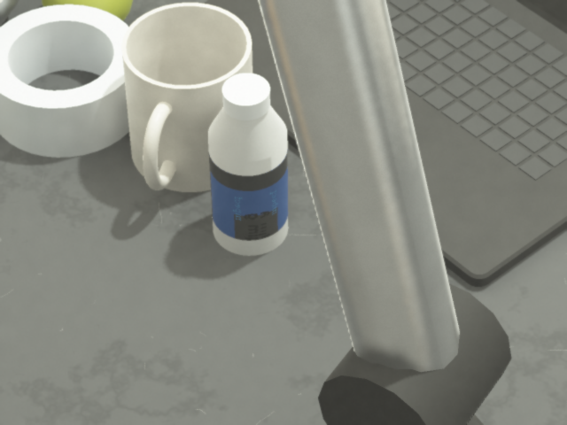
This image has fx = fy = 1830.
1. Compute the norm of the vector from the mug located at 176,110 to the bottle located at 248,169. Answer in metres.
0.08
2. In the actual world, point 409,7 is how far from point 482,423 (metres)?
0.41
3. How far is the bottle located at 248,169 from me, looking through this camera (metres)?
1.17
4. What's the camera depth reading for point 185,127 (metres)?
1.23
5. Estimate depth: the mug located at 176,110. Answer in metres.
1.22
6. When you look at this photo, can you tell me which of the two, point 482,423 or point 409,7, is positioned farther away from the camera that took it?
point 409,7
